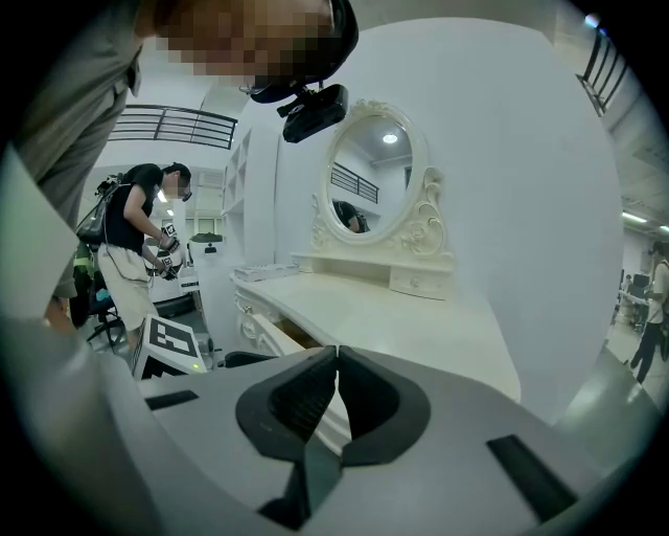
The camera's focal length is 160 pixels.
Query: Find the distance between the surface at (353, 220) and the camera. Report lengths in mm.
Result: ~712 mm
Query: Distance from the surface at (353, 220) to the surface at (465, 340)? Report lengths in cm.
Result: ~62.5 cm
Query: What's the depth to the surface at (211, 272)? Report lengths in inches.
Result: ~35.3 in
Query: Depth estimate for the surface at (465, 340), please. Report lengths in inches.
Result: ~8.3 in
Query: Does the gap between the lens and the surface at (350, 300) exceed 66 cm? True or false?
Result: False
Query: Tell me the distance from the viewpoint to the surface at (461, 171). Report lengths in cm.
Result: ~40.0 cm
